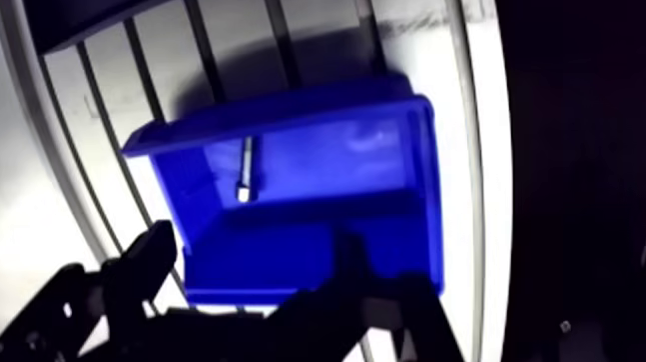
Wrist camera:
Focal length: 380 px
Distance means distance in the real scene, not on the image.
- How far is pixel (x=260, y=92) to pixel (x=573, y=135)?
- 1.073 m.
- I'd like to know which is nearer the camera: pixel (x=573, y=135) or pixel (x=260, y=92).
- Pixel (x=260, y=92).
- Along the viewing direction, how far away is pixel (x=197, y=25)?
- 0.218 m.
